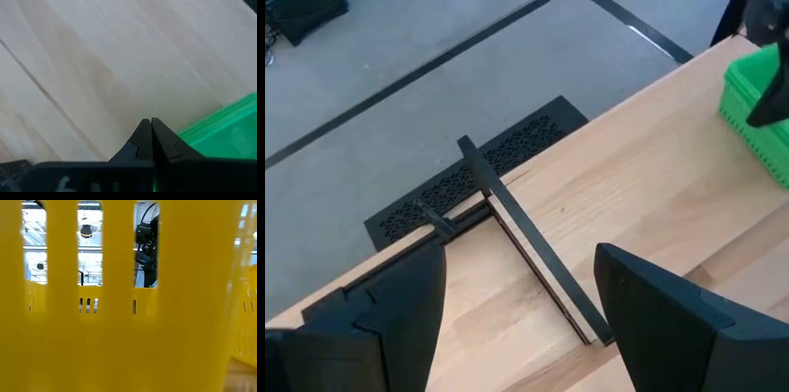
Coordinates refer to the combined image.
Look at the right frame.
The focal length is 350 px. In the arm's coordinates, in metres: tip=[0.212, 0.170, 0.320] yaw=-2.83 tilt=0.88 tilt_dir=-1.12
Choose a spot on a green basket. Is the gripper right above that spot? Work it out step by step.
Green basket: at (774, 148)
Spot straight below the gripper: (548, 361)
Error right in the picture ≈ 0.254 m
Error up in the picture ≈ 0.190 m
Picture right, in the arm's axes = (cos(yaw), sin(yaw)) = (cos(-2.83), sin(-2.83)) = (-0.952, -0.307)
Picture up, in the arm's axes = (-sin(yaw), cos(yaw)) = (0.307, -0.952)
Move = error right * picture right + error up * picture up = 0.254 * (-0.952, -0.307) + 0.190 * (0.307, -0.952) = (-0.183, -0.259) m
New position = tip + move = (0.212, 0.170) + (-0.183, -0.259) = (0.029, -0.089) m
Length of the move = sqrt((-0.183)^2 + (-0.259)^2) = 0.317 m
Lined up (within 0.02 m)? 0.317 >= 0.02, so no
